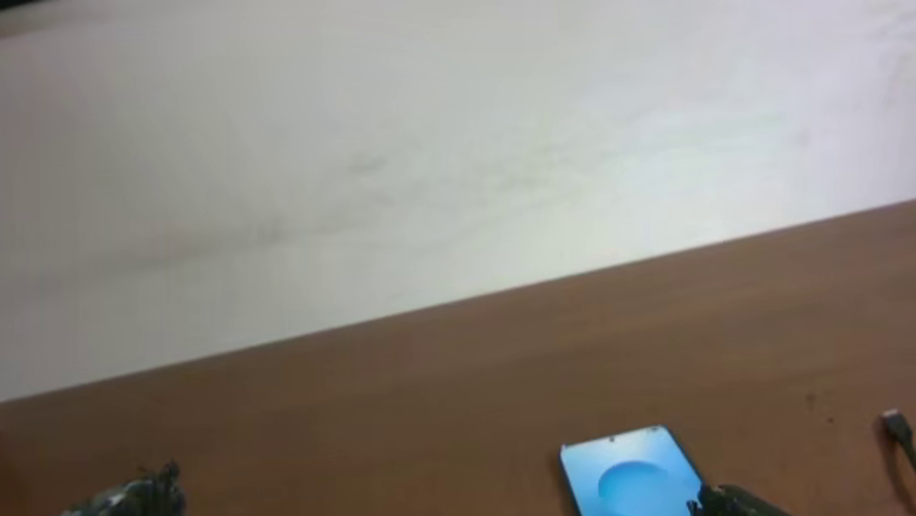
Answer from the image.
- The phone: left or right of the hand?
- Right
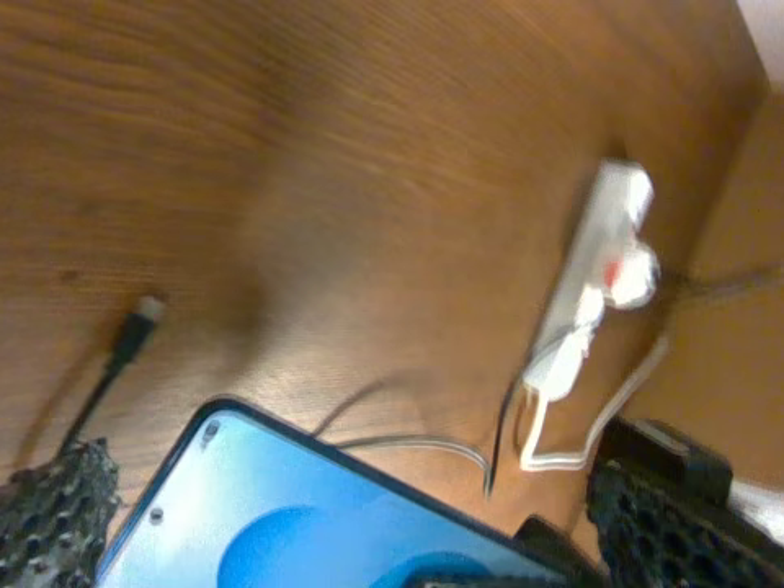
- The phone: left or right of the hand?
- Left
